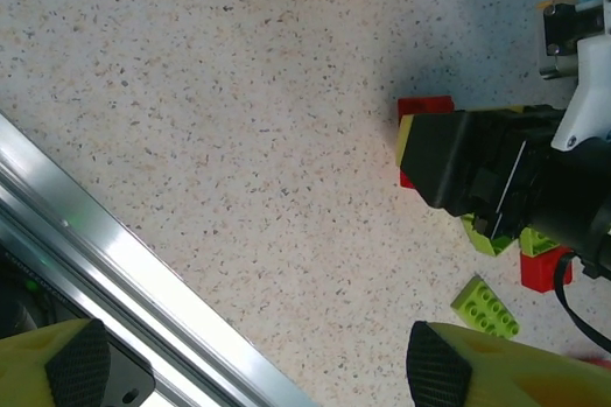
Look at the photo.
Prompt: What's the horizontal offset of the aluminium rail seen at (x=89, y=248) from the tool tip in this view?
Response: Left by 4 inches.

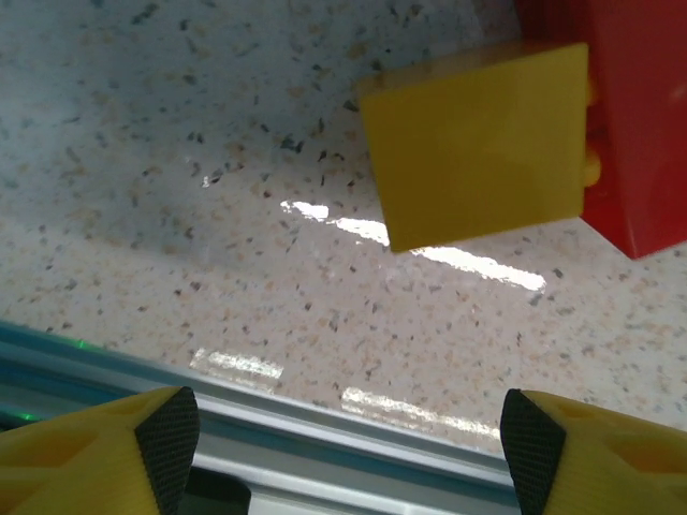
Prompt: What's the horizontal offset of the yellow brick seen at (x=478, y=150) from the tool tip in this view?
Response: Right by 1 inch.

